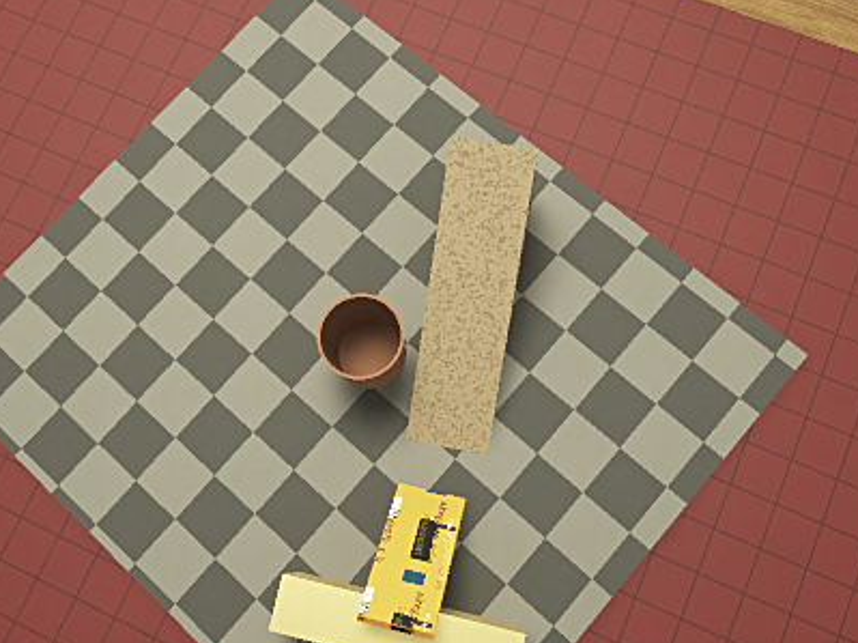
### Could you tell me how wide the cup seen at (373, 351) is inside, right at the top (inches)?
2in

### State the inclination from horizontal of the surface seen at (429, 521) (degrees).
39°

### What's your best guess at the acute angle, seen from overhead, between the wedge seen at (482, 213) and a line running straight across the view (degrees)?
79°

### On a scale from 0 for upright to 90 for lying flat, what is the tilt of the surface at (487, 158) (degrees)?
65°

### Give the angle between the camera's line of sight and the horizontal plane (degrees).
77°

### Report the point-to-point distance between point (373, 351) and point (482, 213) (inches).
5in

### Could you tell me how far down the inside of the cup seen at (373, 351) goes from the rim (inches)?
2in

